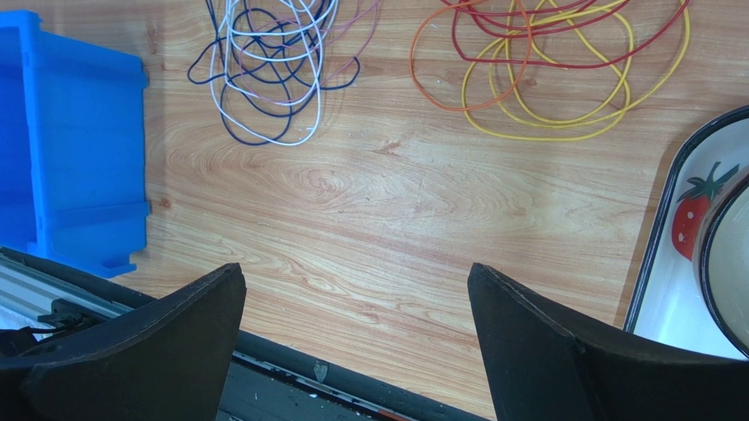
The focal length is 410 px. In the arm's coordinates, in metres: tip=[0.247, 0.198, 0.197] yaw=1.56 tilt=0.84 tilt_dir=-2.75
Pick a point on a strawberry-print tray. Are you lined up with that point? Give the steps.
Strawberry-print tray: at (669, 318)
Where the gripper would land, going straight down: (454, 220)
Error right in the image ≈ 0.141 m
Error up in the image ≈ -0.057 m
Image right, in the arm's axes = (cos(yaw), sin(yaw)) = (cos(1.56), sin(1.56)) = (0.011, 1.000)
Image up, in the arm's axes = (-sin(yaw), cos(yaw)) = (-1.000, 0.011)
Move = error right * image right + error up * image up = 0.141 * (0.011, 1.000) + (-0.057) * (-1.000, 0.011) = (0.059, 0.140) m
New position = tip + move = (0.247, 0.198) + (0.059, 0.140) = (0.306, 0.338) m
Length of the move = sqrt(0.059^2 + 0.140^2) = 0.152 m
Lined up (within 0.02 m)? 0.152 >= 0.02, so no
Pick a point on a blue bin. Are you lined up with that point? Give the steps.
Blue bin: at (50, 133)
Where the gripper would land, going straight down: (454, 220)
Error right in the image ≈ -0.324 m
Error up in the image ≈ 0.074 m
Image right, in the arm's axes = (cos(yaw), sin(yaw)) = (cos(1.56), sin(1.56)) = (0.011, 1.000)
Image up, in the arm's axes = (-sin(yaw), cos(yaw)) = (-1.000, 0.011)
Move = error right * image right + error up * image up = -0.324 * (0.011, 1.000) + 0.074 * (-1.000, 0.011) = (-0.078, -0.323) m
New position = tip + move = (0.247, 0.198) + (-0.078, -0.323) = (0.169, -0.125) m
Length of the move = sqrt((-0.078)^2 + (-0.323)^2) = 0.332 m
Lined up (within 0.02 m)? 0.332 >= 0.02, so no
